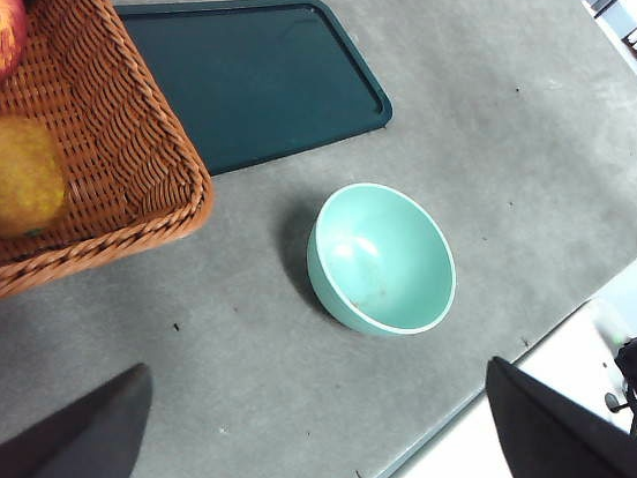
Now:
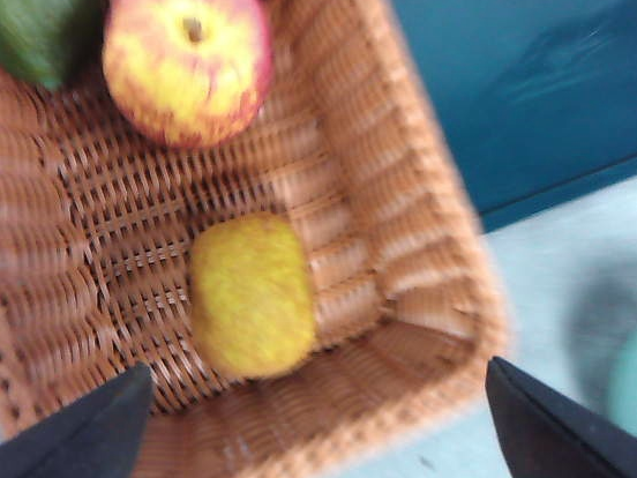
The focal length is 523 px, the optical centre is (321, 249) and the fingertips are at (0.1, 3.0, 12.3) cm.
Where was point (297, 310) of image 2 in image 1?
[50, 173]
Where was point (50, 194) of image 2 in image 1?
out of view
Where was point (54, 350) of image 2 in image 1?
out of view
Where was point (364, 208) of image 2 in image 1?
[111, 140]
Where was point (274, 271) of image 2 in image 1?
[29, 146]
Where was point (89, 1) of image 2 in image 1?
out of view
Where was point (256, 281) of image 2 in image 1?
[15, 150]
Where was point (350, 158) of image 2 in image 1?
[97, 106]
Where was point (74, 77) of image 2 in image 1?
out of view
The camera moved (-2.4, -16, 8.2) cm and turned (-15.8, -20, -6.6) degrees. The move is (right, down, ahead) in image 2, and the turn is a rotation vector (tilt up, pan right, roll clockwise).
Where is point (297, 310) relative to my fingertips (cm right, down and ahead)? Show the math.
Same point in image 1: (50, 173)
Lens distortion: small
Corrected for the turn = (50, 173) rotated by (15.8, 20, 6.6) degrees = (259, 11)
Parallax in y = 11 - 310 = -299 px
Pixels from centre = 11 - 249 = -238 px
Depth = (focal length · move down - pixels from centre · move ahead) / parallax = (523 · (-16) - (-238) · 8.2) / (-299) = (-8368 - (-1951.6)) / (-299) = -6416.4 / (-299) = 21.5 cm
Right of the camera = (x - centre x) · depth / focal length = (297 - 321) · 21.5 / 523 = -1.0 cm
Down from the camera = (y - centre y) · depth / focal length = (310 - 249) · 21.5 / 523 = 2.5 cm
Offset = (right, down, depth) - fingertips = (-1.0, 2.5, 21.5) - (0.1, 3.0, 12.3) = (-1.1, -0.5, 9.2) cm
Is that point where the fingertips would close? no
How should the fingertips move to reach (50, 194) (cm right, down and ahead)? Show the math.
Same point in image 1: out of view, so can't triangulate
Estimated depth ≈ 23.7 cm
Right of the camera = (x - centre x) · depth / focal length = (50 - 321) · 23.7 / 523 = -12.3 cm
Down from the camera = (y - centre y) · depth / focal length = (194 - 249) · 23.7 / 523 = -2.5 cm
Offset = (right, down, depth) - fingertips = (-12.3, -2.5, 23.7) - (0.1, 3.0, 12.3) = (-12.4, -5.5, 11.4) cm
Is that point where the fingertips would close? no
